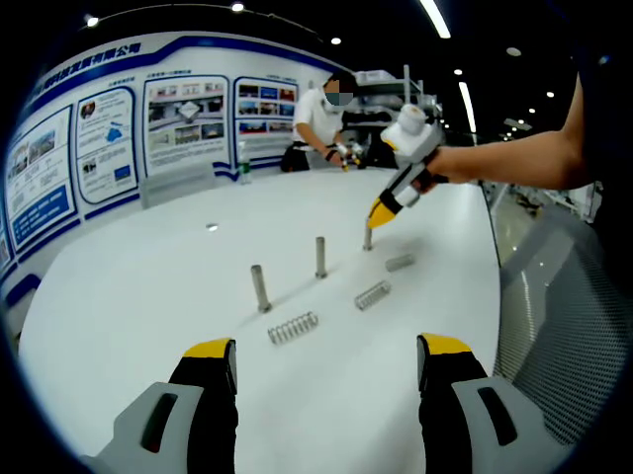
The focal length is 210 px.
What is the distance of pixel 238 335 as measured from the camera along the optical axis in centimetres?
19.4

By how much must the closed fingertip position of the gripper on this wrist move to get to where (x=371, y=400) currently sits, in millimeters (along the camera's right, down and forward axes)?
(37, 69, 15)

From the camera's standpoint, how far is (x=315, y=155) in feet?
5.023

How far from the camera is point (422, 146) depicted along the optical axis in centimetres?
24.5

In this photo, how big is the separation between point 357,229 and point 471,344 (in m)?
0.324

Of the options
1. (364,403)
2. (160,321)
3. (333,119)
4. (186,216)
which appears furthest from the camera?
(333,119)

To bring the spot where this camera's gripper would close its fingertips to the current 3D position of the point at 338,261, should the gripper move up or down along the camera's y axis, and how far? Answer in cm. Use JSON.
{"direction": "up", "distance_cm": 2.9}

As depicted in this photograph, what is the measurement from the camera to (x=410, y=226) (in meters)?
0.466

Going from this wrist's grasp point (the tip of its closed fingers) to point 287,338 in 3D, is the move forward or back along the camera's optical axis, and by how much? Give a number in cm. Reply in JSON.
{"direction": "forward", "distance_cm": 7.8}

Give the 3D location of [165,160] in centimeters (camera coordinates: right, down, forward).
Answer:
(-153.5, -81.0, 152.4)

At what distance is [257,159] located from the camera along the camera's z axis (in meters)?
2.372

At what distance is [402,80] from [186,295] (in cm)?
244.1

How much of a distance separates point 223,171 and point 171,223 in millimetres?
1870

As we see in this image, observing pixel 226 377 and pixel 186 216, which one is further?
pixel 186 216

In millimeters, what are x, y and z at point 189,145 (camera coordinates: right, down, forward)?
(-1353, -994, 1665)

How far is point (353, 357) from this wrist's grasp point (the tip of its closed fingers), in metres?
0.079

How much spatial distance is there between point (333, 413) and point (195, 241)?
1.377ft

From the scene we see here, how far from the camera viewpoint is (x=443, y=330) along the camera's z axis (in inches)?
7.49

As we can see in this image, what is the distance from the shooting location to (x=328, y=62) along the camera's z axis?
8.057 ft

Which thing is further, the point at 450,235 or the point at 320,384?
the point at 450,235

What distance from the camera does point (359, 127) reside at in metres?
2.364

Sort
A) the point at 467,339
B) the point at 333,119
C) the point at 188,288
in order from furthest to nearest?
the point at 333,119
the point at 188,288
the point at 467,339

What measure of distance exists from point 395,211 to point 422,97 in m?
2.839

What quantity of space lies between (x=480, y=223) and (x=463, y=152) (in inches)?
15.29

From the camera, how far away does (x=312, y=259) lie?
337 millimetres

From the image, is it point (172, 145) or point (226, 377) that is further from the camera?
point (172, 145)

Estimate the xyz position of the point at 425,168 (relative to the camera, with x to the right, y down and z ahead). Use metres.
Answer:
(0.146, -0.105, 0.256)
